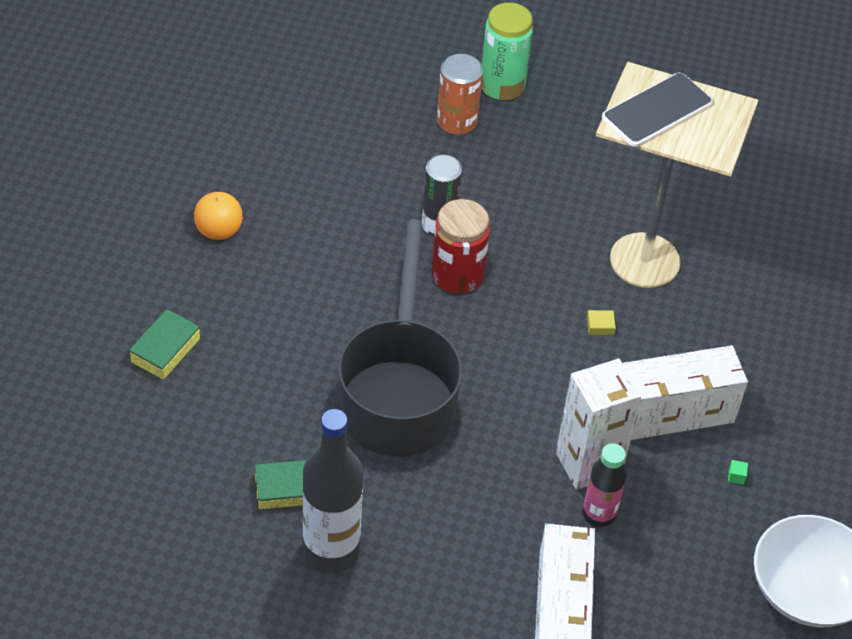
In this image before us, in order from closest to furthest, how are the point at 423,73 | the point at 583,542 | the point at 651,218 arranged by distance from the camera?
the point at 583,542
the point at 651,218
the point at 423,73

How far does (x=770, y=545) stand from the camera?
2425 millimetres

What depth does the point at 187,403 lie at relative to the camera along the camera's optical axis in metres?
2.551

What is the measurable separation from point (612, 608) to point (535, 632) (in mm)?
111

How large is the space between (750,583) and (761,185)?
0.732 metres

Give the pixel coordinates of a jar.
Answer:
[507,51]

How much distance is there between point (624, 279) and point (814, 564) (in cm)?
53.6

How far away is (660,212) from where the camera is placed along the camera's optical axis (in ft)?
8.725

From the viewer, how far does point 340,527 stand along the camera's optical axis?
230.5 cm

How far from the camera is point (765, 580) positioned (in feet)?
7.885

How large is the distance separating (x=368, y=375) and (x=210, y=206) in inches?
14.11

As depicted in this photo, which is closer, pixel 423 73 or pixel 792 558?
pixel 792 558

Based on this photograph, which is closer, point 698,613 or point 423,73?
point 698,613

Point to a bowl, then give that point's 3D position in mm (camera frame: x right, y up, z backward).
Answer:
(807, 570), at (513, -337, -2431)

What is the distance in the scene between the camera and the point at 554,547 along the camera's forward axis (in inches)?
92.68

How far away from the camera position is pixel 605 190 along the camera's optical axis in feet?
9.333

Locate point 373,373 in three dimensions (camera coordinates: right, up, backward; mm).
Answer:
(-75, -77, -2595)

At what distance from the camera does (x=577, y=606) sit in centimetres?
230.2

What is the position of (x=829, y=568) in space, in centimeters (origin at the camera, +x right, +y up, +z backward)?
(54.2, -33.5, -243.3)
